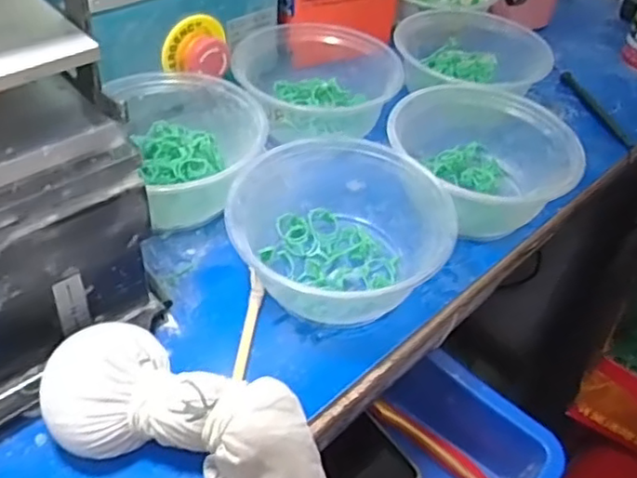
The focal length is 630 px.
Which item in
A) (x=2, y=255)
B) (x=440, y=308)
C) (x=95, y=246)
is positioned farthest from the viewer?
(x=440, y=308)

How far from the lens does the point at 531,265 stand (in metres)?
1.116

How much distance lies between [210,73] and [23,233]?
0.246 meters

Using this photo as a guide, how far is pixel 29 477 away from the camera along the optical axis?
31.7 cm

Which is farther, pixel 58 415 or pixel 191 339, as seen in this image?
pixel 191 339

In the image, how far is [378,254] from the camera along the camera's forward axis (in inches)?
16.54

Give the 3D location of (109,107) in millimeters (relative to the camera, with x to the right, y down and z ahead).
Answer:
(-92, -58, 278)

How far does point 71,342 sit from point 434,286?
22.5 cm

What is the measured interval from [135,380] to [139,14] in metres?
0.267

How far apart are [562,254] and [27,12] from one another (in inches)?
37.05

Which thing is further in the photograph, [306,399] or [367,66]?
[367,66]

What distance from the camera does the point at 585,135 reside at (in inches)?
22.40

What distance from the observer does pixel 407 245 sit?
41.9cm

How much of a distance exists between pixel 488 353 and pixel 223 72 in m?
1.022

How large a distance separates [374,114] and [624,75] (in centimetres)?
29.8

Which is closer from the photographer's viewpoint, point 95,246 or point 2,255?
point 2,255

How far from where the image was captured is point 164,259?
1.377 ft

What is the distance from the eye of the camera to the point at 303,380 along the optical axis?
14.41 inches

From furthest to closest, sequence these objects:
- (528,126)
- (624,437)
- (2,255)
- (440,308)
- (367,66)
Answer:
(624,437), (367,66), (528,126), (440,308), (2,255)

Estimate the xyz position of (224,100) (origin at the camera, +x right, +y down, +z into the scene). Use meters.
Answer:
(-0.071, -0.104, 0.471)

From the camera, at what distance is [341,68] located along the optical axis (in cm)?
55.8

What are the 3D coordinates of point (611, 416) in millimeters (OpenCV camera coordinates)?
(296, 178, 640)

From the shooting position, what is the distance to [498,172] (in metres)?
0.497
